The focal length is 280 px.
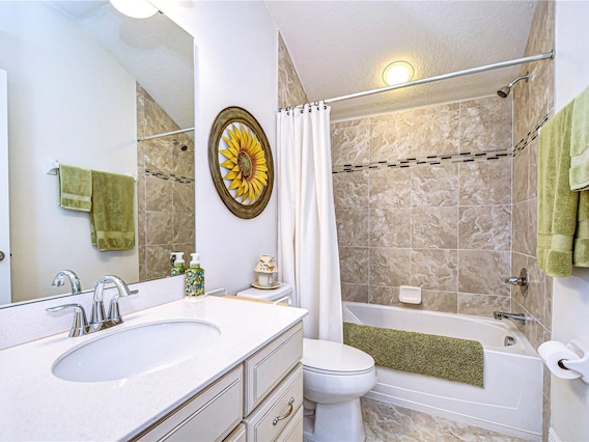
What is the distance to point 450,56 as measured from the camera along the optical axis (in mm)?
2092

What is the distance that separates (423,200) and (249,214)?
158cm

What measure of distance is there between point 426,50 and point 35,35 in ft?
7.36

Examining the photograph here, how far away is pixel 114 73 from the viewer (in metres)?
1.02

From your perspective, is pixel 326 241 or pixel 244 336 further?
pixel 326 241

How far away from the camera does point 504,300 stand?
88.3 inches

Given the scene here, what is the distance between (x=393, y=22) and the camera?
6.37 ft

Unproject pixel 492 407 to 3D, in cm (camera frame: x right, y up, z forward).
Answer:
(113, -107, 167)

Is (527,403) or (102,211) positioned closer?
(102,211)

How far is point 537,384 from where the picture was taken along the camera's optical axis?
5.21ft

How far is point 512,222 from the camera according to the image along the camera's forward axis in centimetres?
220

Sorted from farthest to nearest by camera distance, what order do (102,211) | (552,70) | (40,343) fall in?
(552,70), (102,211), (40,343)

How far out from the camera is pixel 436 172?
7.99ft

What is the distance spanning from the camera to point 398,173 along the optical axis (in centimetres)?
256

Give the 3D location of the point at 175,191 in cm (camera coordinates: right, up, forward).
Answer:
(-55, 13, 127)

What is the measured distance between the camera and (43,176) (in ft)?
2.64

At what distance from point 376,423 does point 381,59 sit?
249cm

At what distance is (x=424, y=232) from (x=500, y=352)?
3.40 feet

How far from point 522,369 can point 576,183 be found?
1.22 m

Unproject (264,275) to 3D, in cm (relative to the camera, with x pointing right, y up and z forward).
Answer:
(-19, -34, 174)

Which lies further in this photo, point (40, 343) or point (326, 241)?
point (326, 241)

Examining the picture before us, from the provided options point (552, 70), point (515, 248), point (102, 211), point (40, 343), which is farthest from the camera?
point (515, 248)

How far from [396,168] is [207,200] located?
180cm
